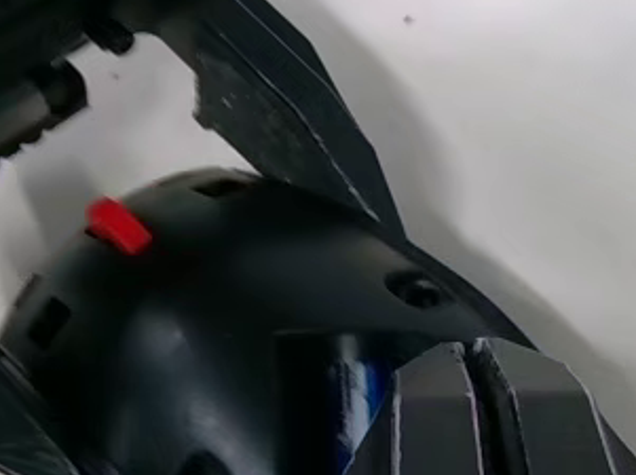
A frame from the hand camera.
range offset the point at (607,87) behind the point at (375,440) ... 4.3 inches
camera depth of the point at (311,241) ... 5.2 inches
true distance the point at (51,305) to the point at (607,87) ... 4.9 inches
closest between the point at (51,305) and the point at (9,391) ... the point at (9,391)
the point at (41,24) to the point at (375,440) straight line ... 4.2 inches
depth at the point at (41,24) ... 5.9 inches
